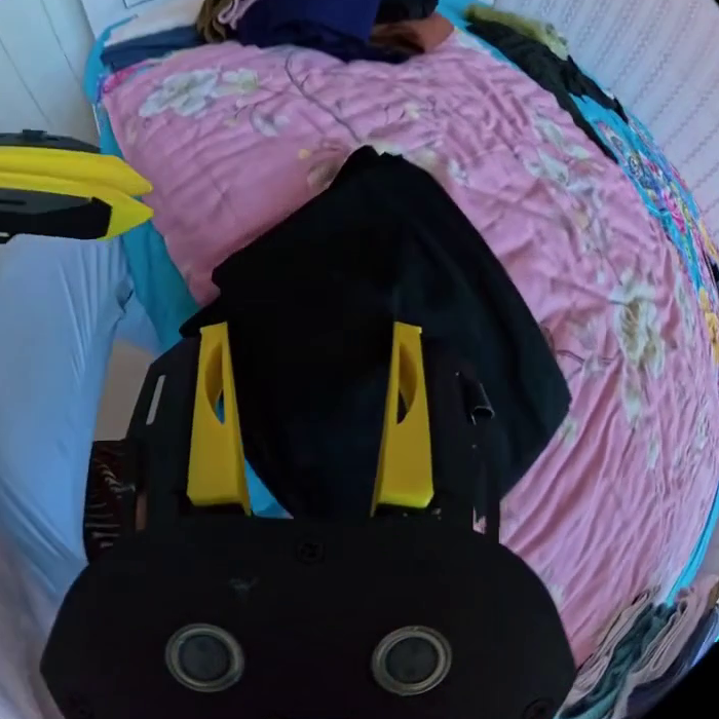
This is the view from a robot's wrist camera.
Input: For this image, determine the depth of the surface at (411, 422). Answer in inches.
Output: The camera is separated from the surface at (411, 422) by 3.2 inches.
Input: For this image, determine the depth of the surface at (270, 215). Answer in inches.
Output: The camera is separated from the surface at (270, 215) by 8.1 inches.
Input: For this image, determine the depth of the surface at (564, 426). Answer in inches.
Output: The camera is separated from the surface at (564, 426) by 9.0 inches.
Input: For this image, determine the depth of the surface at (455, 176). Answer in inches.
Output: The camera is separated from the surface at (455, 176) by 9.8 inches.
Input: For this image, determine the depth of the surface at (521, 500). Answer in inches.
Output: The camera is separated from the surface at (521, 500) by 8.1 inches.
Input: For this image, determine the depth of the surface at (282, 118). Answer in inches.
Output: The camera is separated from the surface at (282, 118) by 8.7 inches.
